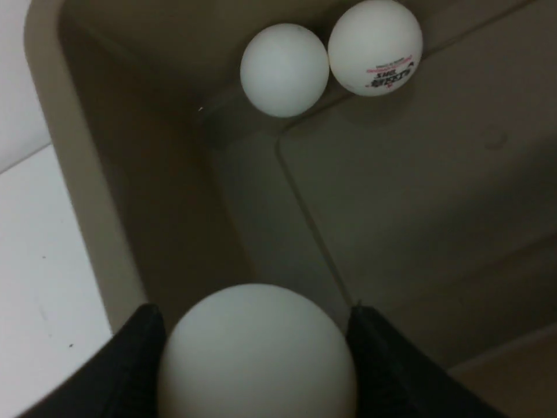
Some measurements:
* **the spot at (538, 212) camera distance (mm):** 232
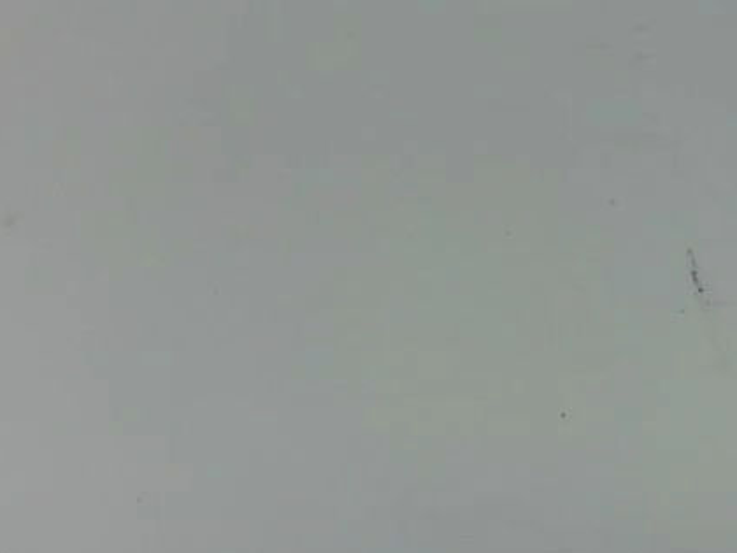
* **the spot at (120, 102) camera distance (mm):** 428
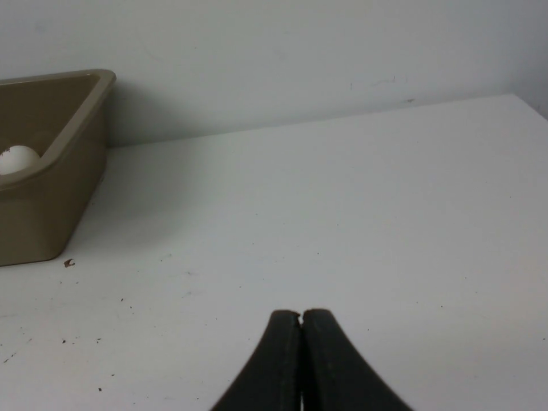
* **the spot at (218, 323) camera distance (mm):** 341
